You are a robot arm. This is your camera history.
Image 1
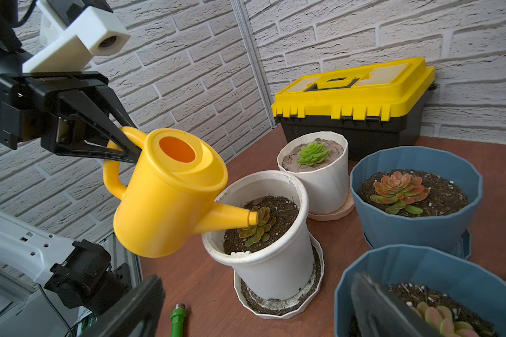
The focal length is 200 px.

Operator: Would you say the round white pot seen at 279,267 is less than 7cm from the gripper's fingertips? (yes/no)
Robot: No.
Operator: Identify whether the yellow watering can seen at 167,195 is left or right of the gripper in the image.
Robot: Left.
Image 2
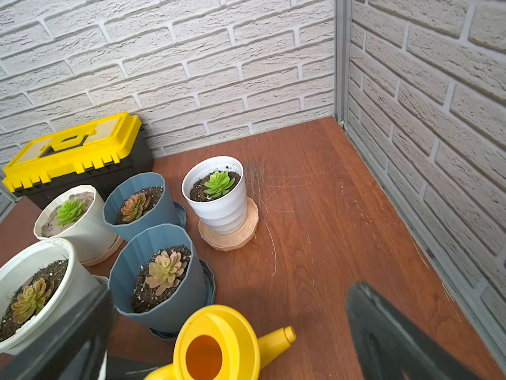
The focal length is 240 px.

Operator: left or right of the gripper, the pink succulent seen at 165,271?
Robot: Left.
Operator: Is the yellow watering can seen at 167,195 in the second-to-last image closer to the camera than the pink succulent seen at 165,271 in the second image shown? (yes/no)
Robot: Yes.
